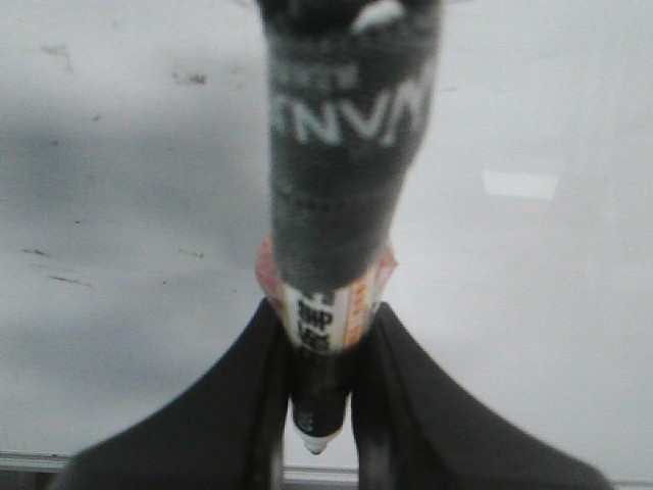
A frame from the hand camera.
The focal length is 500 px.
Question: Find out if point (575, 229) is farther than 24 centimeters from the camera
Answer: No

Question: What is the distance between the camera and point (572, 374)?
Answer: 18.8 centimeters

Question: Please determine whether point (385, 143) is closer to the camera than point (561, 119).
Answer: Yes

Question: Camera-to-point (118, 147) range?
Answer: 12.5 centimeters

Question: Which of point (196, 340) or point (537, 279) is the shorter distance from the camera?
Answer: Point (537, 279)

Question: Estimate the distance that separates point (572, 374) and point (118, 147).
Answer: 17.3 centimeters

